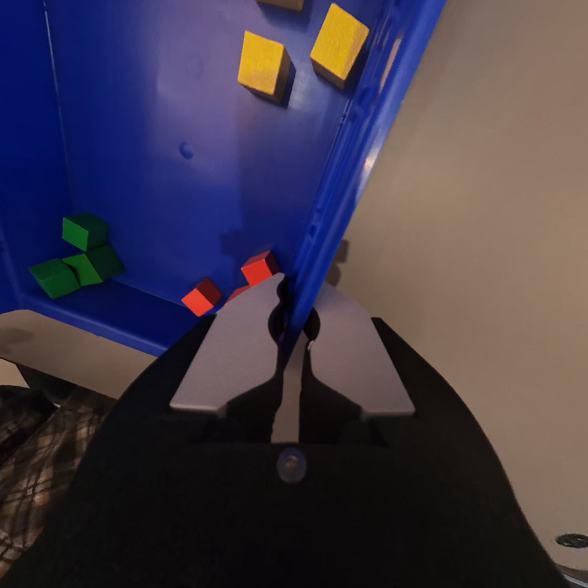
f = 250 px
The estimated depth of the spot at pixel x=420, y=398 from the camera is 7 centimetres.
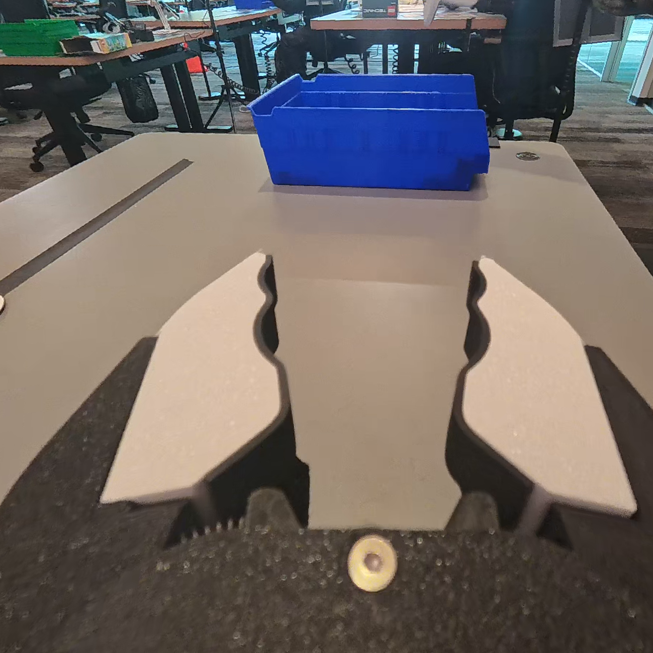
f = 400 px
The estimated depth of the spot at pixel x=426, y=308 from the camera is 33 centimetres.
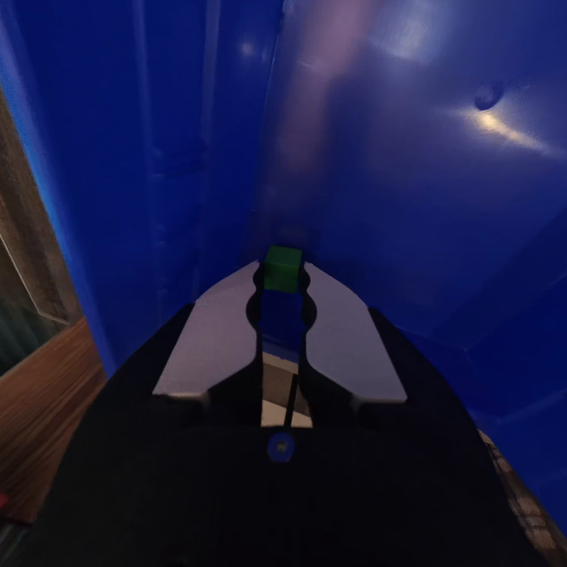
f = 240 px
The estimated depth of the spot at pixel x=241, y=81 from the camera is 9 centimetres.
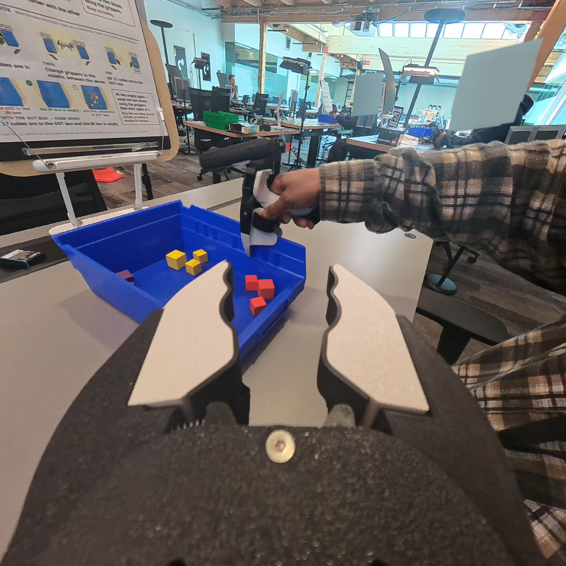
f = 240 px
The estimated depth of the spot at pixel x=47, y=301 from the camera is 36 centimetres.
